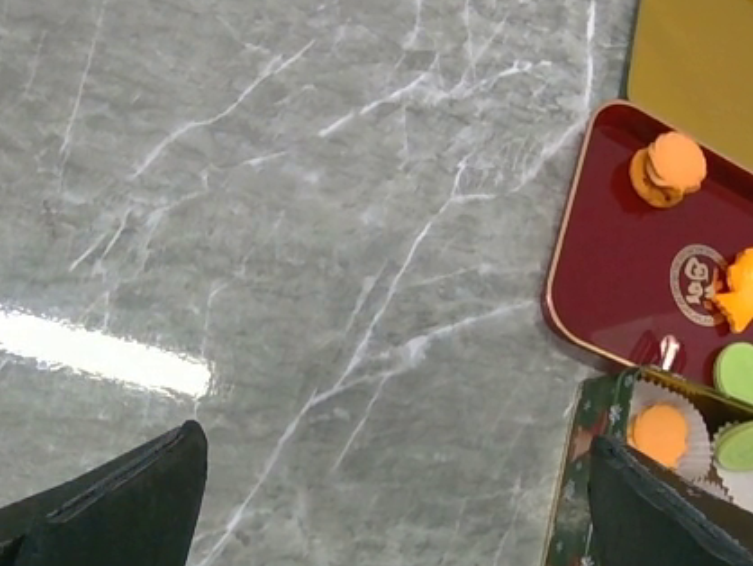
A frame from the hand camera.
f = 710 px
(1) If this photo were rotated 90 degrees clockwise, would the red tray at pixel (624, 285) end up nearer the top or bottom?
Solution: Bottom.
(2) To tow the red tray at pixel (624, 285) toward the nearer side edge of the picture, do you pull it right?
Solution: Yes.
